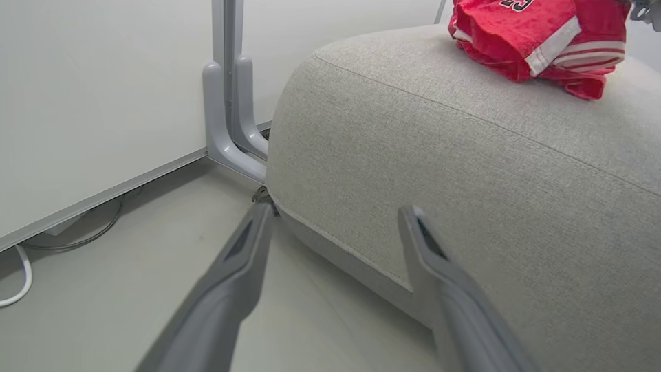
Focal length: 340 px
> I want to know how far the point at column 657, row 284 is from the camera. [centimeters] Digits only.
24.8
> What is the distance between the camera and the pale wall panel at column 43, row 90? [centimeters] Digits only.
40.0
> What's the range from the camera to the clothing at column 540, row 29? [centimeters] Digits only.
31.7
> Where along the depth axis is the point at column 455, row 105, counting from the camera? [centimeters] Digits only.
32.8
